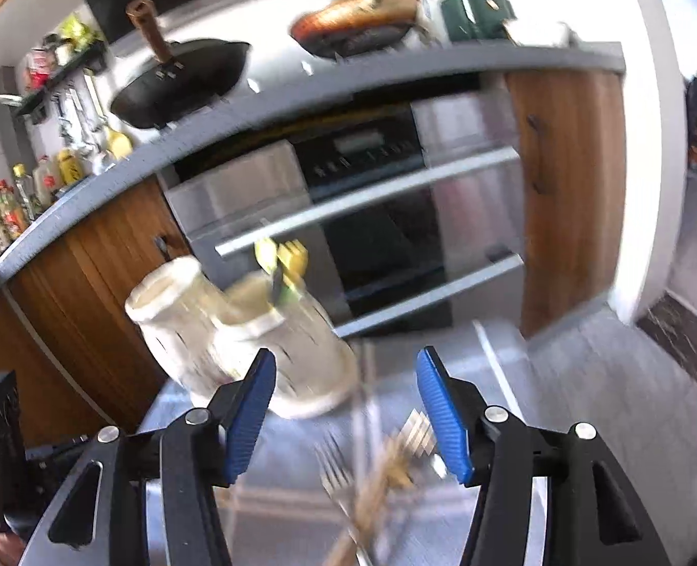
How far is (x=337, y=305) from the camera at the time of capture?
0.549 meters

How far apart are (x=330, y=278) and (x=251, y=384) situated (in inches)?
16.97

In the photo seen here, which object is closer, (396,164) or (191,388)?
(191,388)

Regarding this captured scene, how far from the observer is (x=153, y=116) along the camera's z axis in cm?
49.5

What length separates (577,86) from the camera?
0.427 meters

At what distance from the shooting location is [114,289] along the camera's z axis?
1.432ft

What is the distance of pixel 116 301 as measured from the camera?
0.447 meters

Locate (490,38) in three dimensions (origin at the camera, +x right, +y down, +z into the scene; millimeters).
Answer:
(427, -725, 653)

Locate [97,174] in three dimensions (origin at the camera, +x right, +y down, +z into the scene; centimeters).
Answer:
(-35.8, -15.4, 32.3)

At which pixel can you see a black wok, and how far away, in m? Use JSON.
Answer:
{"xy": [183, 81], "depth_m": 0.446}

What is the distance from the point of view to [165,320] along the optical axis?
0.220 m

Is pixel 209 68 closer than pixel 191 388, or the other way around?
pixel 191 388

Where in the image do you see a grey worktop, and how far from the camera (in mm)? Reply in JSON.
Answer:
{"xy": [396, 65], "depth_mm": 351}

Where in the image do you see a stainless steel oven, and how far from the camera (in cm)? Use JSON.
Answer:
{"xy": [347, 229], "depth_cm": 48.6}

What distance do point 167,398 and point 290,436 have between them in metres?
0.198

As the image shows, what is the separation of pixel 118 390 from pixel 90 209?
423 millimetres

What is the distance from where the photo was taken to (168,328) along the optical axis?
0.222 m

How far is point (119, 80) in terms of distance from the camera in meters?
0.644

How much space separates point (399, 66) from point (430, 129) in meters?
0.115

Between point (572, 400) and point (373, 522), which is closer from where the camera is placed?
point (373, 522)
